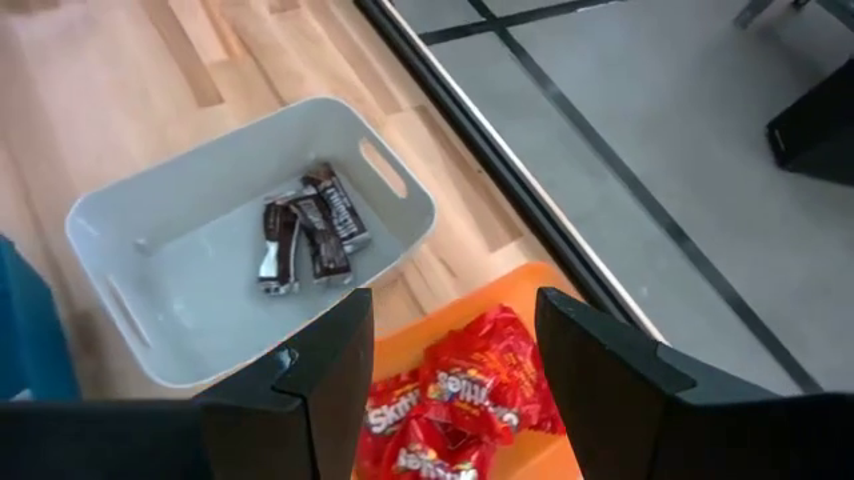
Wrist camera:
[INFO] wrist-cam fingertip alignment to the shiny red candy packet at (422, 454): 1.2 centimetres left, 16.4 centimetres down.
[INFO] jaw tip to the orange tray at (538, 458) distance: 23.4 centimetres.
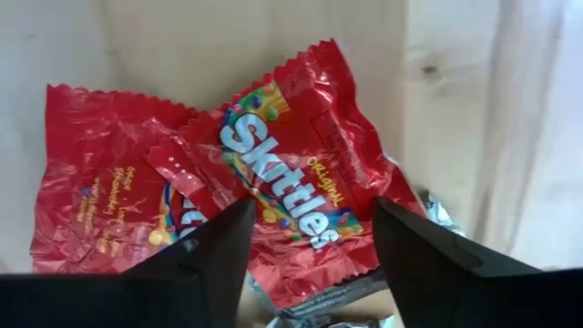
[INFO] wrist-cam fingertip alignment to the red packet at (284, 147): 1.2 centimetres left, 2.7 centimetres up.
